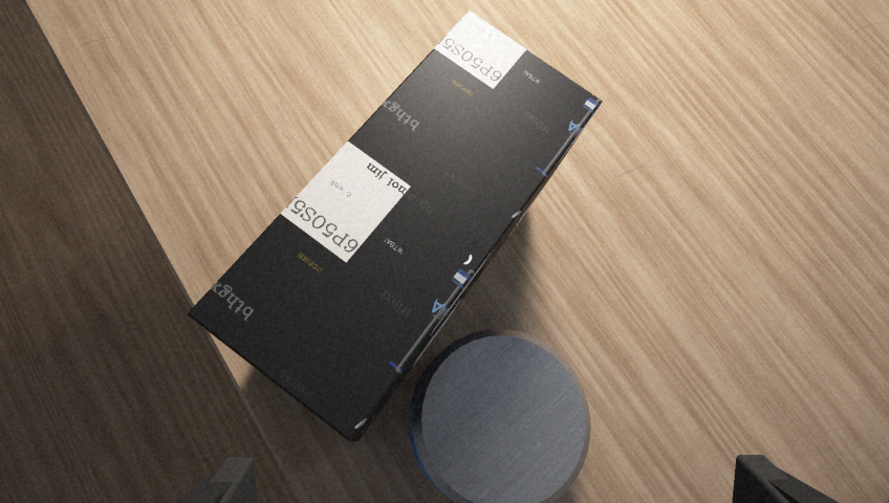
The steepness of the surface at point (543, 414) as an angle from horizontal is 0°.
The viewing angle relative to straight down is 20°.
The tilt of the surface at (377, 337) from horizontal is 0°.
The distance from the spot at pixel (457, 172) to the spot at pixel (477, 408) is 11 centimetres.
